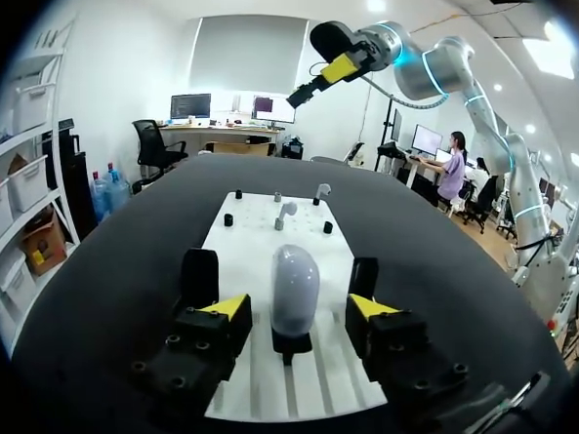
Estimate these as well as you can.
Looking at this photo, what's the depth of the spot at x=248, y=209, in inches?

Around 11.3 in.

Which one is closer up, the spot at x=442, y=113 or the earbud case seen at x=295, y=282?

The earbud case seen at x=295, y=282.

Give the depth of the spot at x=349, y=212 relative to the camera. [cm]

Around 33.0 cm.

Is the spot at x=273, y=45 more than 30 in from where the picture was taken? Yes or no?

Yes.

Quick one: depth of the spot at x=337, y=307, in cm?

Around 14.8 cm.

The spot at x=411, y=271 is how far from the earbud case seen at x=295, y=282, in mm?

Around 180 mm.

